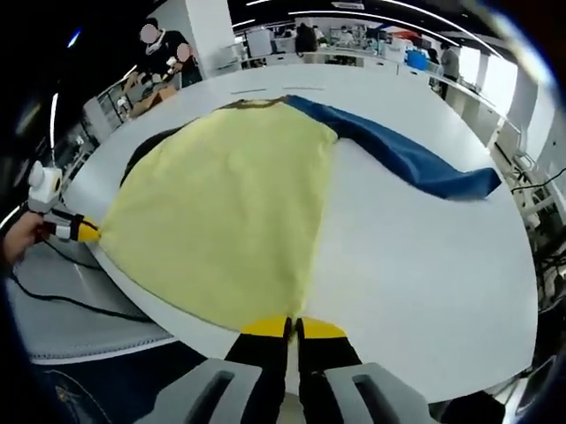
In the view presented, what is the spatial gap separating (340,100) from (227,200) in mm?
348

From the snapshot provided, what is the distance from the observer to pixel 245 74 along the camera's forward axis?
2.176 feet

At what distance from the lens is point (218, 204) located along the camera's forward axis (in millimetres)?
179

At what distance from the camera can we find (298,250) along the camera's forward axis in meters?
0.145

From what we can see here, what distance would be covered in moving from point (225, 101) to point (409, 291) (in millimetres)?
581

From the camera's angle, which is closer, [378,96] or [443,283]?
[443,283]

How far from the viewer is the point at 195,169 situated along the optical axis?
0.214 metres

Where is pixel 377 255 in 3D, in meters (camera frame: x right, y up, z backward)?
(0.068, -0.021, -0.136)

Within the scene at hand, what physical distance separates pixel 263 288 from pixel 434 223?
6.47 inches

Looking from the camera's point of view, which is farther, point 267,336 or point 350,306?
point 350,306

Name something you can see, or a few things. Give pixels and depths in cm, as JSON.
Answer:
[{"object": "blue sleeve", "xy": [415, 163], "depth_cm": 19.2}]

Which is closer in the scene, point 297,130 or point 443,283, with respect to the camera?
point 443,283

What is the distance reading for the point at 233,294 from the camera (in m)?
0.137

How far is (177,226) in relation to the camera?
0.177 meters

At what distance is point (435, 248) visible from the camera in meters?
0.128

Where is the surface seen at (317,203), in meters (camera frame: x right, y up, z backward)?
(0.025, 0.023, -0.167)

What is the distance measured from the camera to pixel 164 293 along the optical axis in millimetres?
145

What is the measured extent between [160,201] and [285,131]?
7.54 inches
